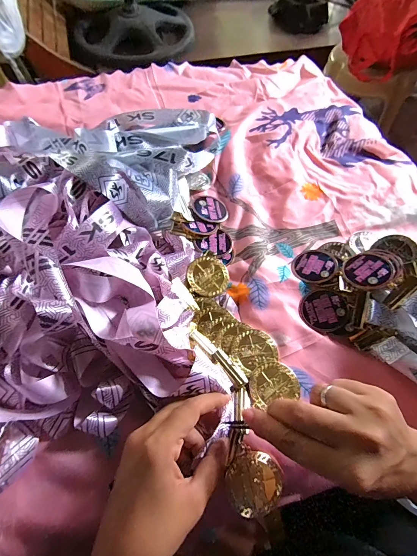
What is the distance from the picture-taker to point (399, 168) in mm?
435

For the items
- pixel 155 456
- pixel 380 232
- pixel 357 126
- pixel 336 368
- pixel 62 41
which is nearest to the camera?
pixel 155 456

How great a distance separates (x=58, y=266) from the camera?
10.19 inches

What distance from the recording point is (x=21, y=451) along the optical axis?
0.814 ft

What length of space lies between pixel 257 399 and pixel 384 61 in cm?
117.8

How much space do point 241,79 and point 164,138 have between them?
0.288 metres

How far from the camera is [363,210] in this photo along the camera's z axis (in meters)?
0.399

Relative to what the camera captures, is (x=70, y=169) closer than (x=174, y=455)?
No

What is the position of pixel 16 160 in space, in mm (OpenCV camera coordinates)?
(-214, -131, 323)

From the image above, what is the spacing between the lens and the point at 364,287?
0.319 m

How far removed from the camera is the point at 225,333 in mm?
313

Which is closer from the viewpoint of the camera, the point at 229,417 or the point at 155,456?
the point at 155,456

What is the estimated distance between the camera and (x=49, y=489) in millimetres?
247

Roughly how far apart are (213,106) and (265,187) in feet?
0.710

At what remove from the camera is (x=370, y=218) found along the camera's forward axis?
399mm

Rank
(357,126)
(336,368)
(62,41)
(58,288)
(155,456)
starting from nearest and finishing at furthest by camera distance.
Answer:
(155,456), (58,288), (336,368), (357,126), (62,41)

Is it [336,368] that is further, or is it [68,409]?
[336,368]

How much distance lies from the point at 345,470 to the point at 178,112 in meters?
0.494

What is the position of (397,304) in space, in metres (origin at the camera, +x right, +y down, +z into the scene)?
(0.195, 0.027, 0.299)

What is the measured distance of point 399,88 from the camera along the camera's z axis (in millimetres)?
1036

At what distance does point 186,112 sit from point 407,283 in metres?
0.397

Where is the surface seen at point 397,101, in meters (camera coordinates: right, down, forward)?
(0.724, -0.673, 1.108)

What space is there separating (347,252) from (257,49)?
1.560 meters
